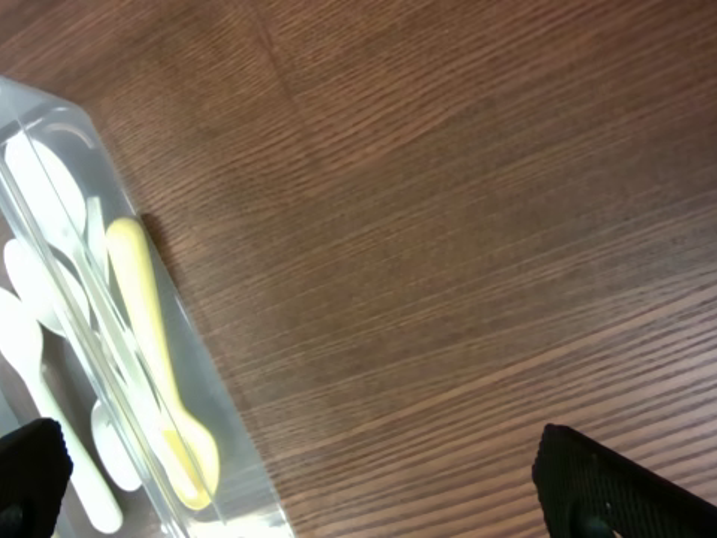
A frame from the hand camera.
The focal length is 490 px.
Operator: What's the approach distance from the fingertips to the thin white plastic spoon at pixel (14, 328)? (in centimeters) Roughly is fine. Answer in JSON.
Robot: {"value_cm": 16}
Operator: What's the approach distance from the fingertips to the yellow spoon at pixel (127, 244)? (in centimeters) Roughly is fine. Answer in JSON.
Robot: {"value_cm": 16}
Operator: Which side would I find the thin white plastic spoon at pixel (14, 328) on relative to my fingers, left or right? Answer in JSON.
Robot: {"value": "left"}
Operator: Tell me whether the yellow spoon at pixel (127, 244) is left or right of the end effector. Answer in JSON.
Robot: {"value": "left"}
